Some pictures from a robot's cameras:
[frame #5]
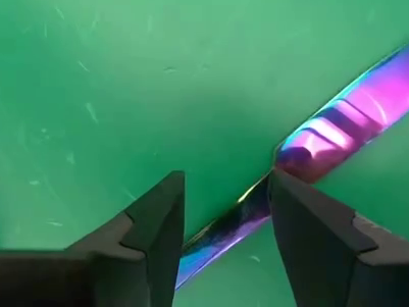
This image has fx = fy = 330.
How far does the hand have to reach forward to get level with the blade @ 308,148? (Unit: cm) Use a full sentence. The gripper's remaining advance to be level with the blade @ 308,148 is 1.3 centimetres.
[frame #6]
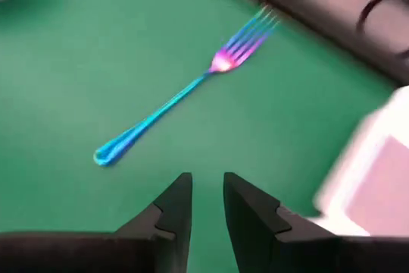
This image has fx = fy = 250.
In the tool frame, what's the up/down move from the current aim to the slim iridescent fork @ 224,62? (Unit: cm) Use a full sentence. In the end effector frame, the vertical misalignment between the approach axis and the slim iridescent fork @ 224,62 is 4.2 centimetres up.
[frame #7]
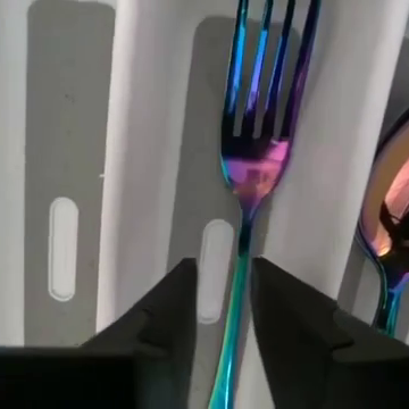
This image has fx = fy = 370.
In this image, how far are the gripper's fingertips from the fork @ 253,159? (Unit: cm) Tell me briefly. Distance from the fingertips to the fork @ 253,159: 3.8 centimetres.
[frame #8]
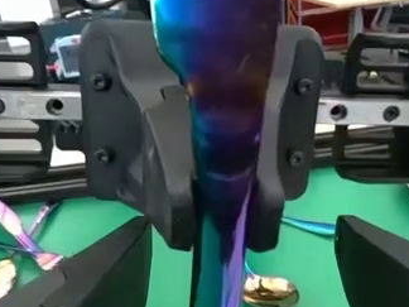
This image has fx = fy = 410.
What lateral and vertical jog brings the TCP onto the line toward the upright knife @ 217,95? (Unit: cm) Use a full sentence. Relative to where the gripper currently aims, the upright knife @ 217,95 lies 0.9 centimetres left and 4.3 centimetres up.
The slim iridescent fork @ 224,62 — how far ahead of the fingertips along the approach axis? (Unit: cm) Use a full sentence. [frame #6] The along-axis distance from the fingertips to the slim iridescent fork @ 224,62 works out to 13.6 centimetres.
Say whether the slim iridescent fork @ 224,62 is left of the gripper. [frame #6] no
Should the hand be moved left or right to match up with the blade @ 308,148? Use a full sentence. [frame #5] The lateral correction needed for the blade @ 308,148 is to the right.
